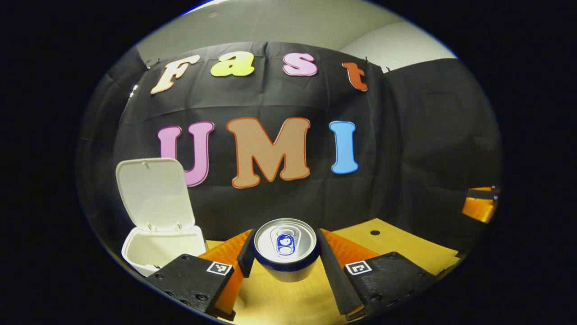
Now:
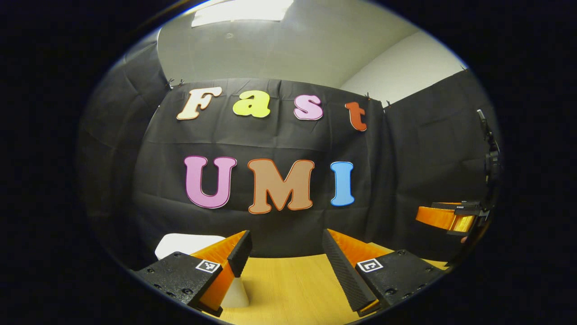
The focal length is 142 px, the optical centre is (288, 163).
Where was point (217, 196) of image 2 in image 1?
[195, 170]
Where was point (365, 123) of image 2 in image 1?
[366, 84]
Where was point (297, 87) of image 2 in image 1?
[286, 47]
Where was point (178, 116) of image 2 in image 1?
[152, 90]
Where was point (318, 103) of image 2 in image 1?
[311, 60]
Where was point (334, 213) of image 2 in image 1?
[335, 182]
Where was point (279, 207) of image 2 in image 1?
[270, 178]
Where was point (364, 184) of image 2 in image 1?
[369, 149]
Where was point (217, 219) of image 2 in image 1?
[198, 199]
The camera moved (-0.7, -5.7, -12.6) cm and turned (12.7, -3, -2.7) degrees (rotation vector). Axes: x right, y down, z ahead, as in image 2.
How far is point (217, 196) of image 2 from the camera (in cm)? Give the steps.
In image 1: (195, 170)
Lens distortion: too large to triangulate
Depth by eye ≈ 61.0 cm
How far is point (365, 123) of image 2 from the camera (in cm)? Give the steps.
In image 1: (366, 84)
Lens distortion: too large to triangulate
Depth by eye ≈ 80.4 cm
